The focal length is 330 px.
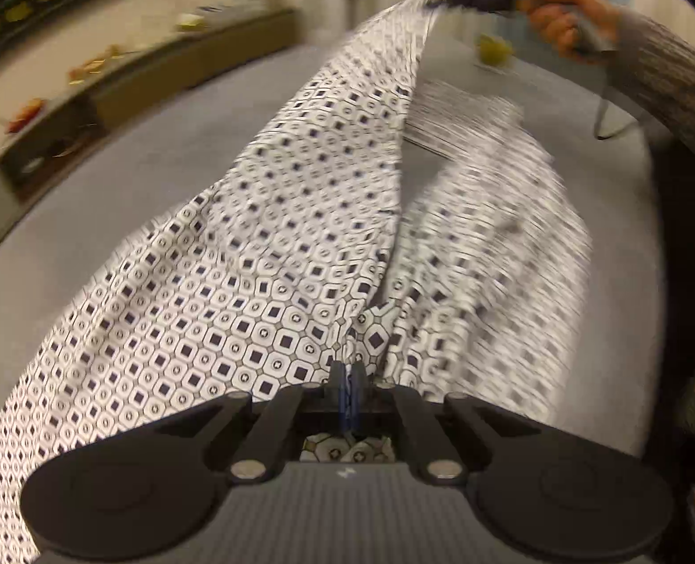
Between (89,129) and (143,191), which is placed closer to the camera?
(143,191)

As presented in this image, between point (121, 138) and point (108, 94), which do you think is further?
point (108, 94)

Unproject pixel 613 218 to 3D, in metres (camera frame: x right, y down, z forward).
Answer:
(0.306, -0.078, 0.290)

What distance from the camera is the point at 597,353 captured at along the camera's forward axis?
199mm

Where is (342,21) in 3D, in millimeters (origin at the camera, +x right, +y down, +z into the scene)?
(-31, -1619, 1607)

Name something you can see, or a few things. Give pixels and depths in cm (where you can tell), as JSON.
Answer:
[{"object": "grey bed", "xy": [123, 179], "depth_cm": 34.6}, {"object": "grey sleeve", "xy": [656, 69]}, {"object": "white garment", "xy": [265, 242]}]

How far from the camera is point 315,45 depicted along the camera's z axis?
2.090 feet

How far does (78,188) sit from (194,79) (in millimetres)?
1251

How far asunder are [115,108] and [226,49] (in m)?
0.61

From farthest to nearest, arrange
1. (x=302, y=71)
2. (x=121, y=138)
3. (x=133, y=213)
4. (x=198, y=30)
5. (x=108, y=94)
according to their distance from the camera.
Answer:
(x=198, y=30)
(x=108, y=94)
(x=302, y=71)
(x=121, y=138)
(x=133, y=213)

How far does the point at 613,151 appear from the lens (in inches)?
15.46

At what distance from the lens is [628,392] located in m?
0.18

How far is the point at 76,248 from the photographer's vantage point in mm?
281

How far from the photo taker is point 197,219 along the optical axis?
0.24m

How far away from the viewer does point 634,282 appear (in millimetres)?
237

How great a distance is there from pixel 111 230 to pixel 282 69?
1.449 ft

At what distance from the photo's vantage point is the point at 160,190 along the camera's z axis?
323 millimetres

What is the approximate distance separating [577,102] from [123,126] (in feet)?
5.23
